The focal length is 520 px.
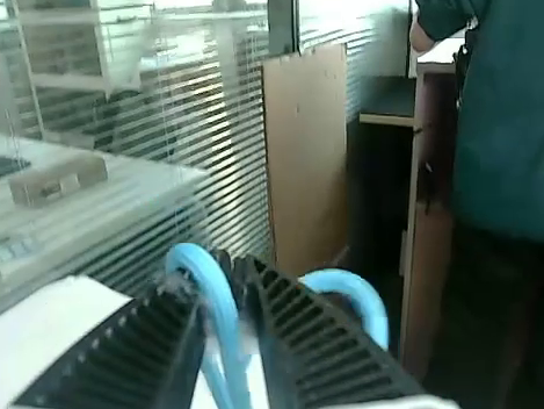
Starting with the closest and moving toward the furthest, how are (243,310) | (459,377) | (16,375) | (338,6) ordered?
1. (243,310)
2. (16,375)
3. (459,377)
4. (338,6)

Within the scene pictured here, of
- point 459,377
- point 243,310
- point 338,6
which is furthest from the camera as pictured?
point 338,6

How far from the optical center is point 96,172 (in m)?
0.929

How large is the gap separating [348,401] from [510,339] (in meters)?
1.125

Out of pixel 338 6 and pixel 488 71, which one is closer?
pixel 488 71

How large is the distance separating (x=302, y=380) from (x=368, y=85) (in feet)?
5.995

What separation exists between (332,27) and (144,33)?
751mm

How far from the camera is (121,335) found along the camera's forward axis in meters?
0.101

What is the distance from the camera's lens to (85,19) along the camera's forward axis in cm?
85.2

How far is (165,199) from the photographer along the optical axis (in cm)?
108.3

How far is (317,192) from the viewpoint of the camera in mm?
1611

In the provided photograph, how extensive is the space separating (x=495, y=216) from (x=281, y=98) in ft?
2.051

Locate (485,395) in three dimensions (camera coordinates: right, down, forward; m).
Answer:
(0.456, 0.408, 1.148)

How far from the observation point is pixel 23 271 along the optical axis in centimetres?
84.2

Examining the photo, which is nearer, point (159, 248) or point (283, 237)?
point (159, 248)

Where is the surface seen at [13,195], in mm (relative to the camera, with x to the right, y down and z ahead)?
(-402, -14, 807)

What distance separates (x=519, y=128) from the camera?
2.845 ft

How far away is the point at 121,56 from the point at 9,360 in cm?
53.6

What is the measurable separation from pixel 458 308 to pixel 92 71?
86.6 cm

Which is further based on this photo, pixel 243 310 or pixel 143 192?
pixel 143 192

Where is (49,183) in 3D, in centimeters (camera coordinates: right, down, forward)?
(-36.7, -3.5, 85.5)

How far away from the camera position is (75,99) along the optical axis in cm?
86.7

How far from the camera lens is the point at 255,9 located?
1.228 meters
